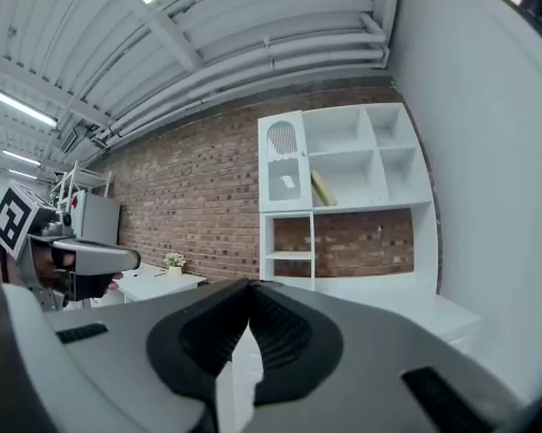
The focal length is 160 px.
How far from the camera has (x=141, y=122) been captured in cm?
148.9

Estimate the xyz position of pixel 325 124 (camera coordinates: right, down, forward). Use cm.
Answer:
(41.0, -65.0, 104.9)

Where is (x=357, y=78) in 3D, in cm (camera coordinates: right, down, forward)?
(88.5, -128.6, 117.2)

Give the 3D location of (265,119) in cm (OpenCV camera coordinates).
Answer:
(-2.4, -66.1, 99.3)

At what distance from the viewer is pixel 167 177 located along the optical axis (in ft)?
5.138

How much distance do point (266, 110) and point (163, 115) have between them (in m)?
1.300

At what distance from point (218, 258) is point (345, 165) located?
123.0 cm

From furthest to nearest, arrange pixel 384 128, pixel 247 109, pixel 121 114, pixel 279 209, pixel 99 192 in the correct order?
pixel 99 192, pixel 121 114, pixel 247 109, pixel 384 128, pixel 279 209

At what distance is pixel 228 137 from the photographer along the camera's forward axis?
56.22 inches

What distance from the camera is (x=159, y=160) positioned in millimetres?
1637

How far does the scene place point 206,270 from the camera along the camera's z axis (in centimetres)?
134.5

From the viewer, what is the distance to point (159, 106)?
1.387 metres

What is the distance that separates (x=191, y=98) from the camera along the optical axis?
4.289 feet

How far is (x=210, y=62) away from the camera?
123.5cm

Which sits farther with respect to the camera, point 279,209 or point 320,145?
point 320,145

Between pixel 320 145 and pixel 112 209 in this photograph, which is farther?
pixel 112 209

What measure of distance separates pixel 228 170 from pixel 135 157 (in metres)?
1.695

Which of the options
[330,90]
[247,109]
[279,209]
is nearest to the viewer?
[279,209]

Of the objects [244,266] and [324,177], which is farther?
[244,266]

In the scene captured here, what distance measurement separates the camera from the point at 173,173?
1551mm

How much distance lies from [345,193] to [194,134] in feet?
5.307

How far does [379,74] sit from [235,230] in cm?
207.3

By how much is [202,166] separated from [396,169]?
5.437 feet
